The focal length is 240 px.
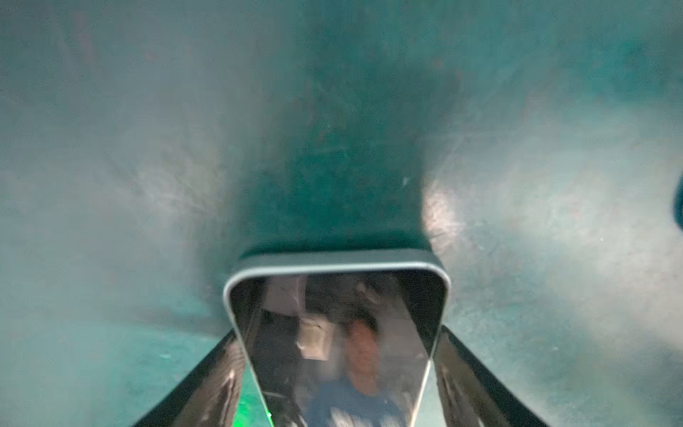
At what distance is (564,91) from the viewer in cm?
6.1

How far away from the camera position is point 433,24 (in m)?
0.053

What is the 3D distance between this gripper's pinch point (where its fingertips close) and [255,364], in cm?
3.3

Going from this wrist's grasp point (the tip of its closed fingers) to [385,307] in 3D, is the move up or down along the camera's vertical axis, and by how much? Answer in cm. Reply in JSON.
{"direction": "up", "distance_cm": 1.8}

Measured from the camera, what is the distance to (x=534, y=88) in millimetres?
61

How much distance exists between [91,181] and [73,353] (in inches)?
3.17

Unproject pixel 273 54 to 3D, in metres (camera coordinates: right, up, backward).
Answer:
(-0.014, 0.032, -0.054)

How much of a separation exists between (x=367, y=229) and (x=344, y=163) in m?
0.022

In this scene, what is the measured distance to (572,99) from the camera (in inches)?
2.45

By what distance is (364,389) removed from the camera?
105 millimetres

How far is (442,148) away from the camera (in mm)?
66

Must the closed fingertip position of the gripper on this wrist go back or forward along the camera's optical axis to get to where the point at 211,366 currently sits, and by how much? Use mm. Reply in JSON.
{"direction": "back", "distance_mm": 24}

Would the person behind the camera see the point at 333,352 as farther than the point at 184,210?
Yes

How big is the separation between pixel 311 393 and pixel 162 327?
67 mm

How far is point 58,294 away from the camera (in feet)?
0.268

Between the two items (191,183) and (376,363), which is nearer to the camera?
(191,183)

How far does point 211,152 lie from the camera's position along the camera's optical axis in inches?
2.48

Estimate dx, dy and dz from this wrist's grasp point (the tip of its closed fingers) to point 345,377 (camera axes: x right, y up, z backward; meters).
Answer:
(0.004, -0.017, -0.006)

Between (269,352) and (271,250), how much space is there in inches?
1.61

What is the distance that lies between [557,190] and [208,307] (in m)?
0.125

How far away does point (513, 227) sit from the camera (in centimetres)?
8.0

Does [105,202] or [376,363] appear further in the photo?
[376,363]

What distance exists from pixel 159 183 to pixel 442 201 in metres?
0.082

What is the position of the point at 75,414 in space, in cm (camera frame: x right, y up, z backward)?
(-12.9, -9.7, -11.7)

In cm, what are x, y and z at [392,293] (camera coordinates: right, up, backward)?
(1.8, -2.7, -7.9)
